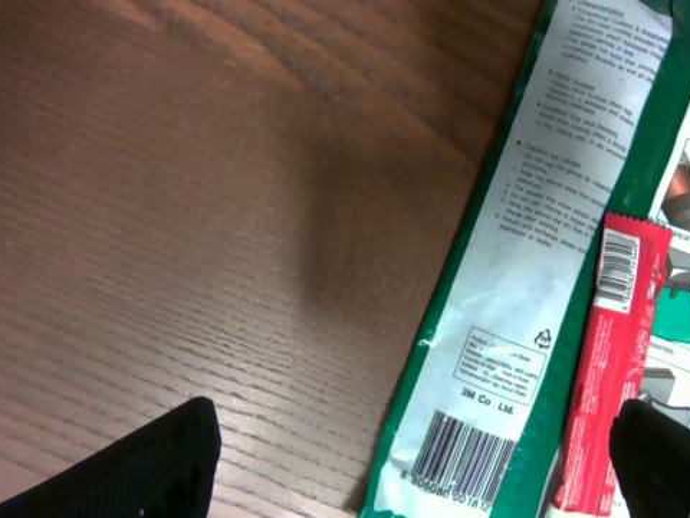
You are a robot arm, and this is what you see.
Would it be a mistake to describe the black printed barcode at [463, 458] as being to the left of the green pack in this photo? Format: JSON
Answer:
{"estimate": "no"}
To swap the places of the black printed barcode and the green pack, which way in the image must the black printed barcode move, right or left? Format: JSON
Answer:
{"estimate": "right"}
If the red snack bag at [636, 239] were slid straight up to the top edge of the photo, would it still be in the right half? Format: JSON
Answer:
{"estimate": "yes"}
